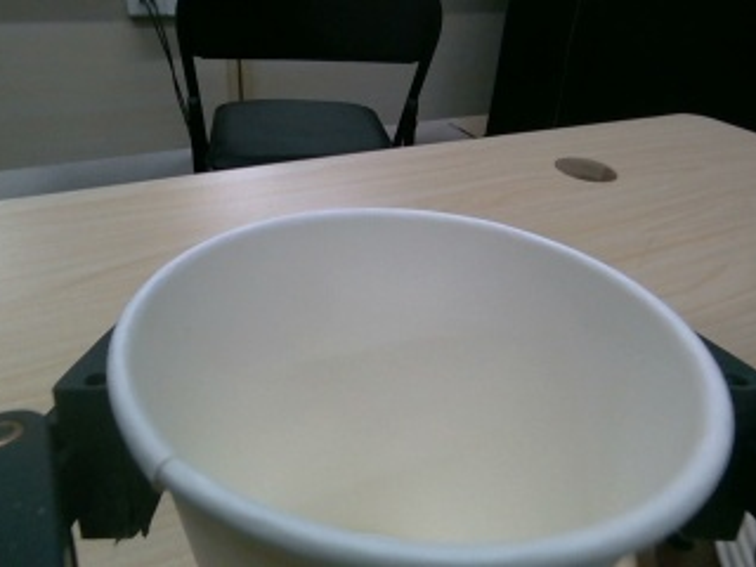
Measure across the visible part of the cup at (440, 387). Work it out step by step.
Actual span ≈ 7.5 cm
Edges: (109, 387), (726, 387)
Span in the image = 726 - 109 = 617 px
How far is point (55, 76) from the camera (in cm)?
118.5
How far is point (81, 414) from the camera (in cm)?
6.7
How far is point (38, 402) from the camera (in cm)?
20.1
